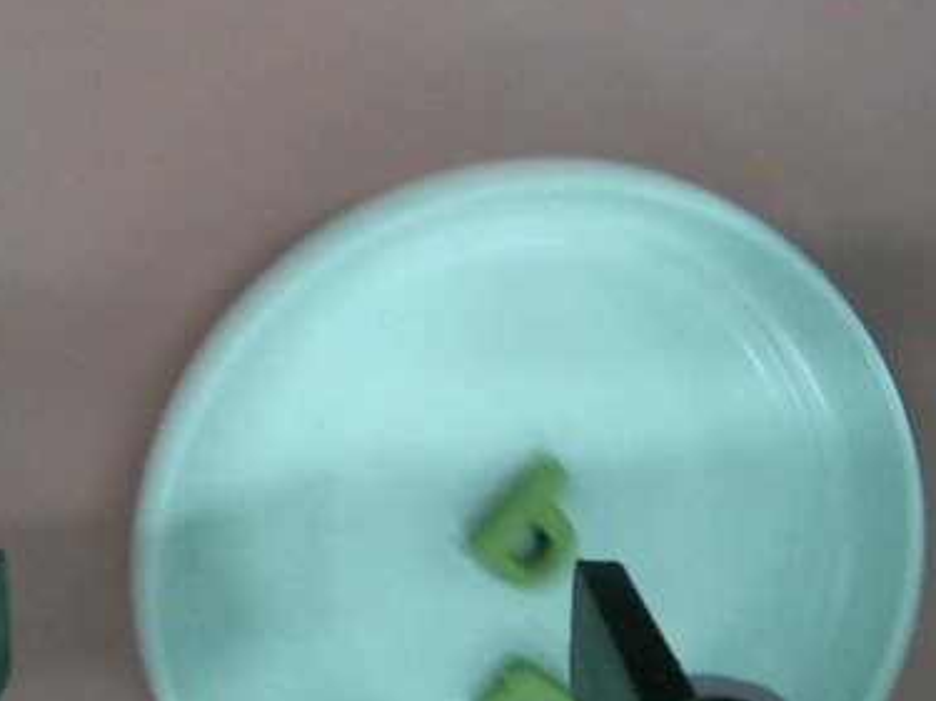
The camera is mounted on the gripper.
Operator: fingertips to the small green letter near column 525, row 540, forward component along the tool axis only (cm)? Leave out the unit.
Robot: 8.4
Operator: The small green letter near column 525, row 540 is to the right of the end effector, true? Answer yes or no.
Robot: Yes
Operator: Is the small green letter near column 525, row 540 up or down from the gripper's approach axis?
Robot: down
